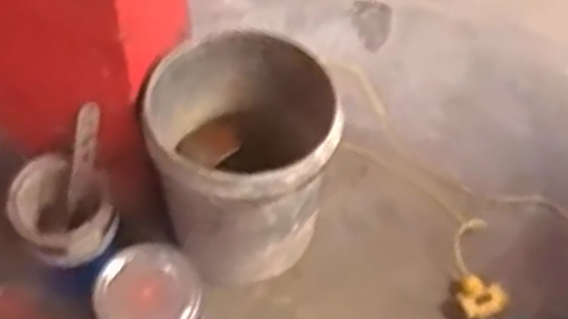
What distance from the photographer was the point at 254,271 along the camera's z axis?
1534 millimetres

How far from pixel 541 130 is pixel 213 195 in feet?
2.462

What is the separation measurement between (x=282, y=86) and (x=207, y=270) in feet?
1.107

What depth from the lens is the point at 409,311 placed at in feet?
5.240

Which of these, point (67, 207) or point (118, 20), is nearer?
point (118, 20)

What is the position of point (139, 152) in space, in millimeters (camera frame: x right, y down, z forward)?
(-231, -11, 1482)

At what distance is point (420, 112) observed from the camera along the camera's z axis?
180.4cm

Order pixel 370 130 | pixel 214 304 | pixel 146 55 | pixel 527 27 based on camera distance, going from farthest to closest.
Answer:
1. pixel 527 27
2. pixel 370 130
3. pixel 214 304
4. pixel 146 55

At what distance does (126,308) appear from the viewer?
141.4 centimetres

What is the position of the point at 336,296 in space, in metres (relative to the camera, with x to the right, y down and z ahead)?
(0.092, 0.242, 1.617)

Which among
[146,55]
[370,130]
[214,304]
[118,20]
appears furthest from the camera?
[370,130]

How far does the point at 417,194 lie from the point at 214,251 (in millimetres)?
472

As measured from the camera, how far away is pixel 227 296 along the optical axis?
5.232 ft

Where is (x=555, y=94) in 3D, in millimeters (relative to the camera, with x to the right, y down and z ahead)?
(554, -133, 1839)

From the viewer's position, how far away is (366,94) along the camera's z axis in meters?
1.804

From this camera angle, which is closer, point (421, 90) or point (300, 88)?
point (300, 88)

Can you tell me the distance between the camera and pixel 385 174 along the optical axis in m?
1.739

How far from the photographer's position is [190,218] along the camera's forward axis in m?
1.438

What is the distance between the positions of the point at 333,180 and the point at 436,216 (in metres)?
0.204

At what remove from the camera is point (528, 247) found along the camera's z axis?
1641mm

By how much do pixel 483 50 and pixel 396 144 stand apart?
0.322 metres

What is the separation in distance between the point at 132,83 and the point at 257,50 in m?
0.238
